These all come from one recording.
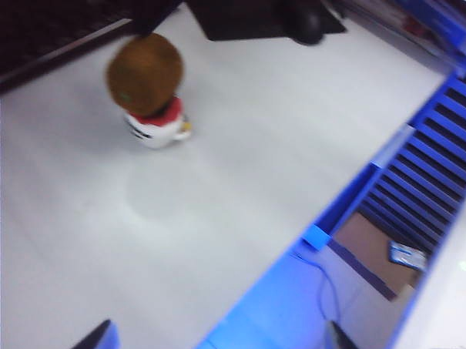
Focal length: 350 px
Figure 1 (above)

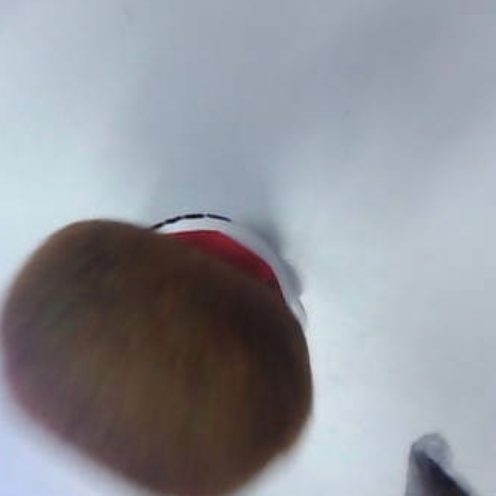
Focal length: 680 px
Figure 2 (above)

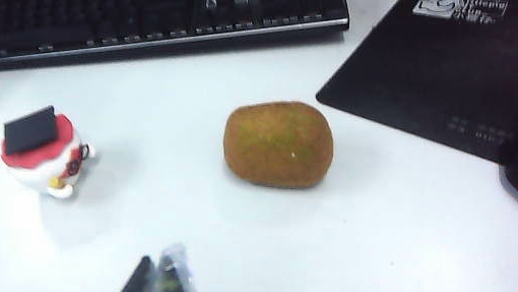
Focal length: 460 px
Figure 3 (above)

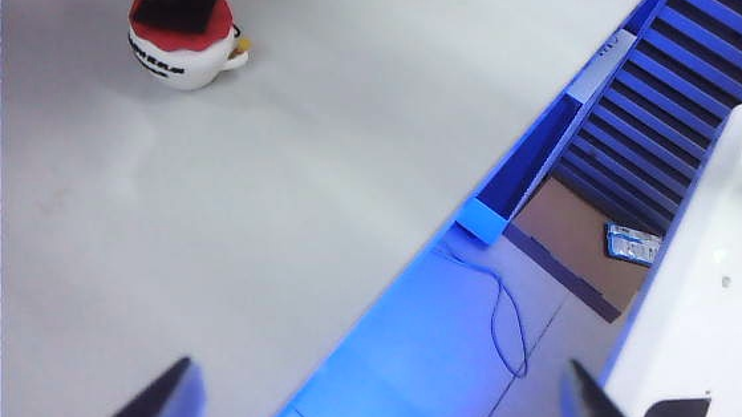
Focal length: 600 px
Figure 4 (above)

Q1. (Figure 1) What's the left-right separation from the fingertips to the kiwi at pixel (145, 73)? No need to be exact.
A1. 76 millimeters to the left.

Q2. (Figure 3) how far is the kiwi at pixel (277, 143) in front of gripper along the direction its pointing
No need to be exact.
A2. 159 millimeters.

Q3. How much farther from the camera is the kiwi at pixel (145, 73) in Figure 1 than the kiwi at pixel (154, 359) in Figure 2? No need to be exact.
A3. 139 millimeters.

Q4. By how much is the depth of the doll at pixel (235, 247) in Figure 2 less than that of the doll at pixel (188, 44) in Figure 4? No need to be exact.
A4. 122 millimeters.

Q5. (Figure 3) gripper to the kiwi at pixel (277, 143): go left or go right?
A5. Right.

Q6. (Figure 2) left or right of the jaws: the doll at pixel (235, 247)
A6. Right.

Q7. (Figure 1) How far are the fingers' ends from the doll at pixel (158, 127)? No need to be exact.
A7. 257 millimeters.

